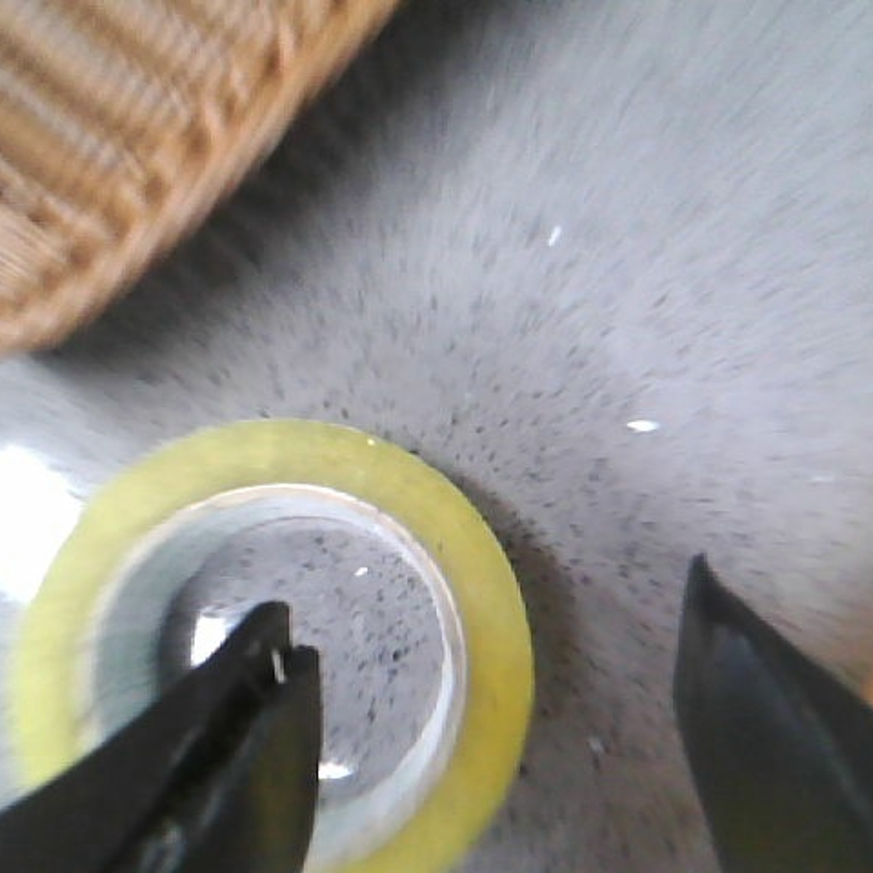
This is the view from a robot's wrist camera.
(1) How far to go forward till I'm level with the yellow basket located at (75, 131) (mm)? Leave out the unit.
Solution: 169
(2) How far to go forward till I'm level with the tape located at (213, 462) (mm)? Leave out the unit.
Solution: 91
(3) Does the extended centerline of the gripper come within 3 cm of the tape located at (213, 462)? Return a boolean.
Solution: False
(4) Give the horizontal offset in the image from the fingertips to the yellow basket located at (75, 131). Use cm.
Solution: left by 11.8
